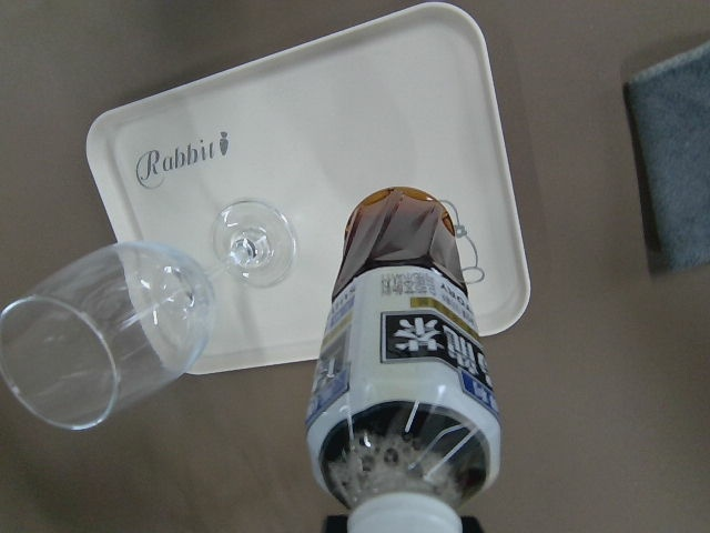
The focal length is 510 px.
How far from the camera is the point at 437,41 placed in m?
0.324

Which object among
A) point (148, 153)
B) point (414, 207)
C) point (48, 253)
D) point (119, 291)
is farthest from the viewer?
point (48, 253)

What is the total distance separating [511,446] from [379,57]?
303mm

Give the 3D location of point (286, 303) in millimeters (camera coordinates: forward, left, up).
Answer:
(407, 55, -31)

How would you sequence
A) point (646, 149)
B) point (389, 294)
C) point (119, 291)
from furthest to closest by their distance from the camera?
1. point (646, 149)
2. point (119, 291)
3. point (389, 294)

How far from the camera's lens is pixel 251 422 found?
452 mm

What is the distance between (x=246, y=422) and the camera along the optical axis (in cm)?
45.2

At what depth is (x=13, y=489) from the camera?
0.556m

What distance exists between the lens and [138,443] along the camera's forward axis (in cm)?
49.1

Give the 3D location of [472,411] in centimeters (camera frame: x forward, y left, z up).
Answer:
(12.1, -2.7, -3.5)

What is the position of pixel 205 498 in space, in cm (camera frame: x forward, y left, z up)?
(49.1, 14.4, -22.3)

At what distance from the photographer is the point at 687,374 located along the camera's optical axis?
0.350 meters

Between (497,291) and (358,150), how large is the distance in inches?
5.45

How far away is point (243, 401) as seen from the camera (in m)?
0.447

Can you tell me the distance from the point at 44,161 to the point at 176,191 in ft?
0.399

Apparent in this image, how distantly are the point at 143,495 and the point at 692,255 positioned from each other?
51.8 centimetres

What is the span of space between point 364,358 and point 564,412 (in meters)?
0.301

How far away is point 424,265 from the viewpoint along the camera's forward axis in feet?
0.565

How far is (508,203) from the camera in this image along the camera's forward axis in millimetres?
341

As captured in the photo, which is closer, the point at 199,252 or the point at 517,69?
the point at 517,69

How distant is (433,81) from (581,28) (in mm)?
91

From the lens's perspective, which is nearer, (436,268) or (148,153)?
(436,268)
